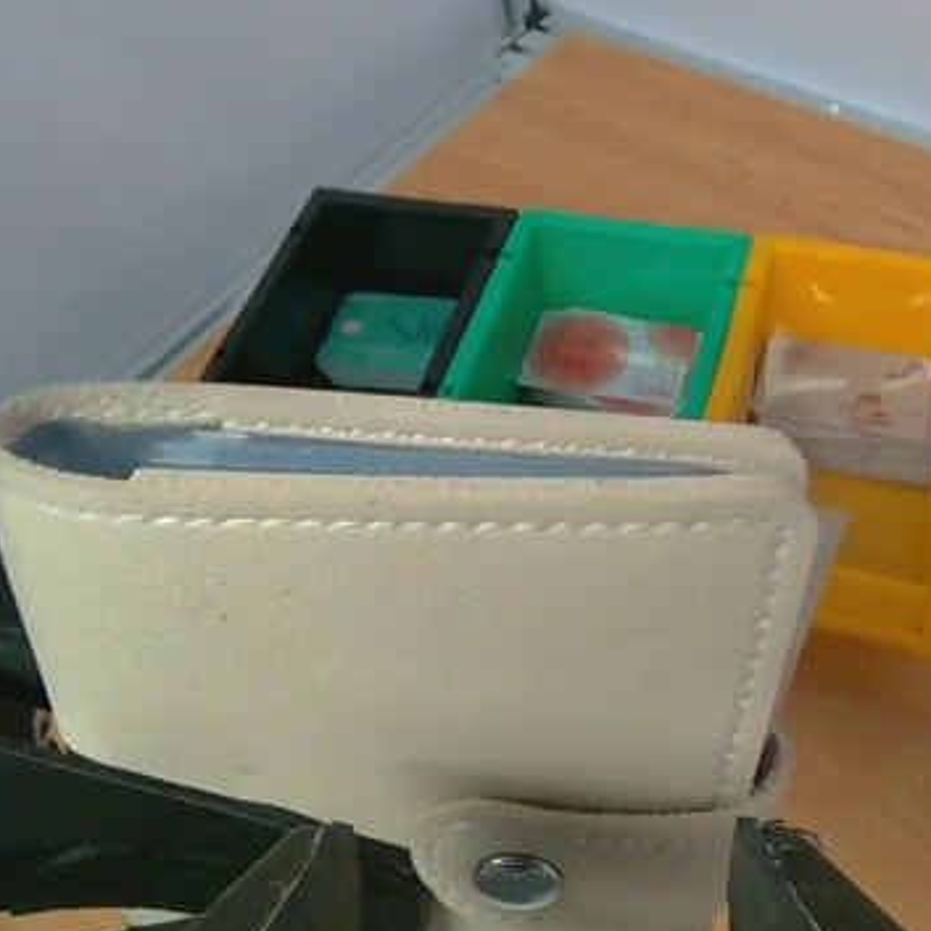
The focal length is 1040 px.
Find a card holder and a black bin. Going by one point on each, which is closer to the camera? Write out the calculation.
Card holder: at (486, 634), depth ~ 10.2 cm
Black bin: at (352, 243), depth ~ 57.7 cm
Compare the depths: 10.2 < 57.7
Answer: card holder
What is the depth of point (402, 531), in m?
0.095
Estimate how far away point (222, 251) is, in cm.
71.0
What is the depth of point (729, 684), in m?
0.107
